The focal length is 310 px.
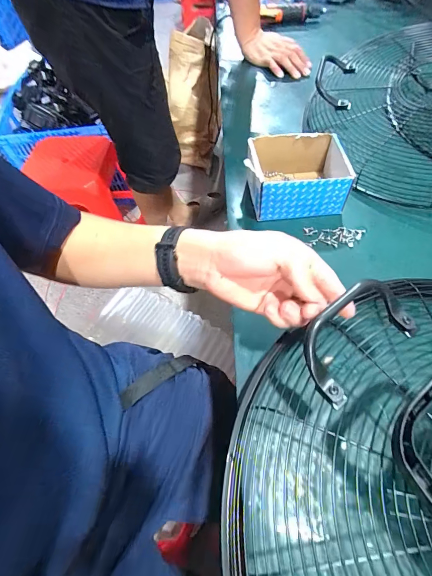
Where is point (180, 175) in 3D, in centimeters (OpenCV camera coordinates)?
(-18.4, -61.5, 166.9)

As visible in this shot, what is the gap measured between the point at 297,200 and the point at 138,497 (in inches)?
17.13

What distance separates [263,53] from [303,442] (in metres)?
0.78

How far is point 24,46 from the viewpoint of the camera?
6.751 feet

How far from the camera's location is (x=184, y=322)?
68.2 centimetres

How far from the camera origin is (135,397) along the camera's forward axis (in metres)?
0.44

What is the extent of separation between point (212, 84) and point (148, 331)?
48.76 inches

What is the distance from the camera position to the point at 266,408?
0.33 meters

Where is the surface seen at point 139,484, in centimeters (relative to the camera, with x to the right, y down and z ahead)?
(-9.2, 24.2, 41.8)

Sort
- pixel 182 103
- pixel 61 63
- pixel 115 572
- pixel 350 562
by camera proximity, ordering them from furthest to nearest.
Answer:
pixel 182 103 > pixel 61 63 > pixel 115 572 > pixel 350 562

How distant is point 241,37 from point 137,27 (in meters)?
0.25

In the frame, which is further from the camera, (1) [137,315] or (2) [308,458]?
(1) [137,315]

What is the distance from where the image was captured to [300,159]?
1.563ft

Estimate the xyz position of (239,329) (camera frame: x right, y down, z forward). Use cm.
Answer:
(3.0, 4.6, 37.1)

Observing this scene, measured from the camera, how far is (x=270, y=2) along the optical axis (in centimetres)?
80.7

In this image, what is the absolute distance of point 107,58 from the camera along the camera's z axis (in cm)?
63.0

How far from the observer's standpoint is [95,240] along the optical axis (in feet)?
1.12

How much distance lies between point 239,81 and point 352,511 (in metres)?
0.76

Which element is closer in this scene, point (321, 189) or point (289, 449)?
point (289, 449)

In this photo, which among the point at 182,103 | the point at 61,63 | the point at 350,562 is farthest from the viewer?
the point at 182,103

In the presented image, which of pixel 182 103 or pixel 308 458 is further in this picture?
pixel 182 103

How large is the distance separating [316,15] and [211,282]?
90.4 centimetres

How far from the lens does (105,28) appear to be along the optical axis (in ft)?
1.93
